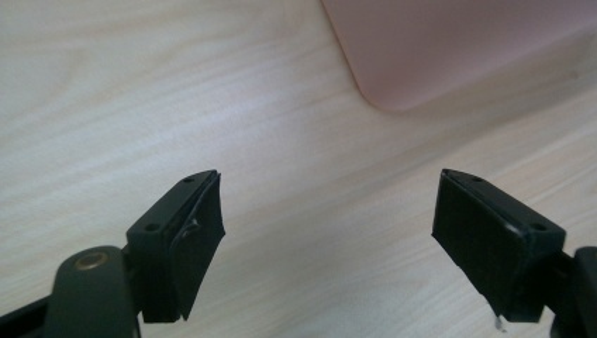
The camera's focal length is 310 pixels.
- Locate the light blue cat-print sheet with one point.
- I can't find the light blue cat-print sheet in this picture.
